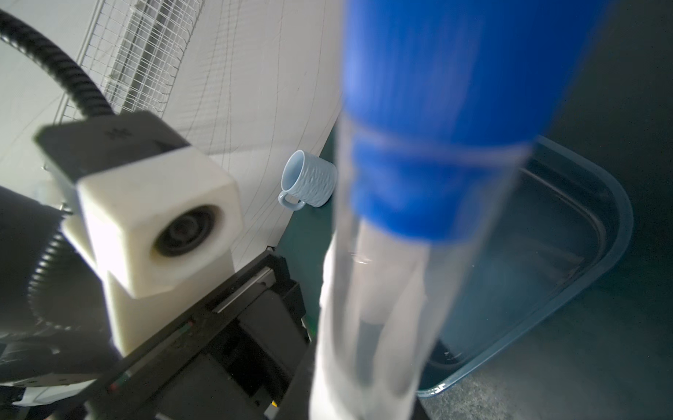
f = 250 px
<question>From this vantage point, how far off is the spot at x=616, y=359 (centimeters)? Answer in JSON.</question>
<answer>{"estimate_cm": 17.6}</answer>
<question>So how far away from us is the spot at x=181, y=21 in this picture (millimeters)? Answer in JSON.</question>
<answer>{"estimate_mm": 453}</answer>
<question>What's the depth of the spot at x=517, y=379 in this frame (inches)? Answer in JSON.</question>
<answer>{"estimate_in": 8.5}</answer>
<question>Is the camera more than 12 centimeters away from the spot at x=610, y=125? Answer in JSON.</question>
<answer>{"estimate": true}</answer>
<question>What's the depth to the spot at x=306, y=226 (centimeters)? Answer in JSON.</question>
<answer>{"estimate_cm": 56.9}</answer>
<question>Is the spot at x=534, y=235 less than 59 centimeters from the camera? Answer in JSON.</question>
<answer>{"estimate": true}</answer>
